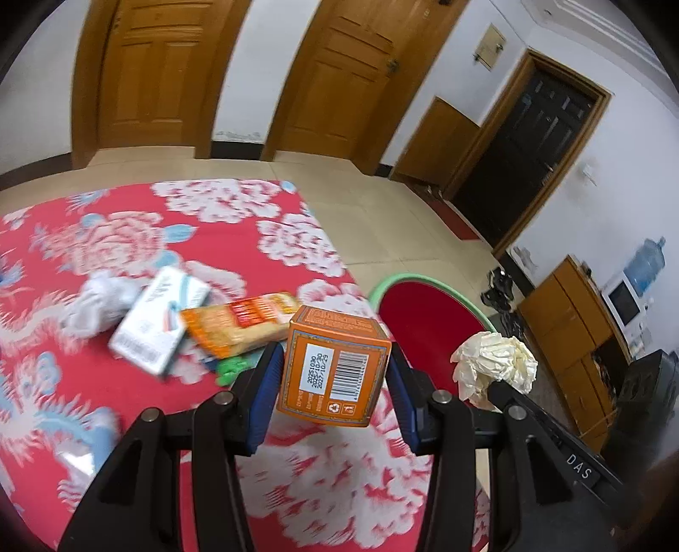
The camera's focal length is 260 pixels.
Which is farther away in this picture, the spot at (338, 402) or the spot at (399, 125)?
the spot at (399, 125)
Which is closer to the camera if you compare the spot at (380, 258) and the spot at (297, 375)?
the spot at (297, 375)
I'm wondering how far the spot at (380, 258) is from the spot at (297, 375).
about 126 centimetres
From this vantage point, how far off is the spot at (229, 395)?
about 8 centimetres
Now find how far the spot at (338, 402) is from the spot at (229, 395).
about 5 centimetres
